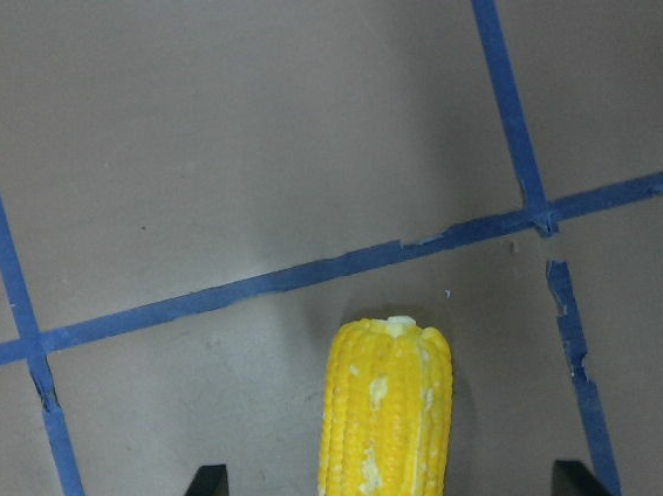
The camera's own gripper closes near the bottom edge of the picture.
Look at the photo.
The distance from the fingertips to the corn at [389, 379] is 0.045 metres.
